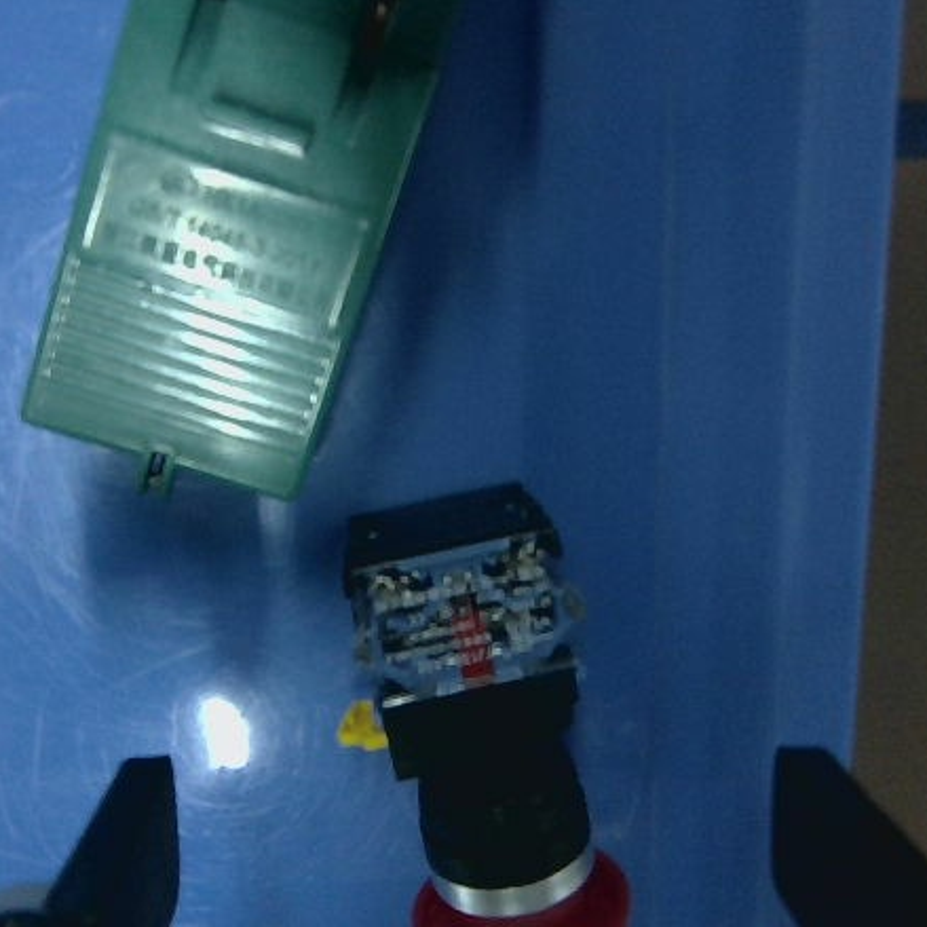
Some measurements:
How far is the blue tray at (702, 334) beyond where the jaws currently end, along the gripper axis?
It's 17 mm.

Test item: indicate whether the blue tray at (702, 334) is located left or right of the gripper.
From what I can see, right.

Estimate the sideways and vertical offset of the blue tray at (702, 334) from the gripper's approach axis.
It's 42 mm right and 72 mm up in the gripper's frame.

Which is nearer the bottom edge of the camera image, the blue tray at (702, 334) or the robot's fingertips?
The robot's fingertips are closer to the bottom edge than the blue tray at (702, 334).

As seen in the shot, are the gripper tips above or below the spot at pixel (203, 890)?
In the shot, the gripper tips are above the spot at pixel (203, 890).

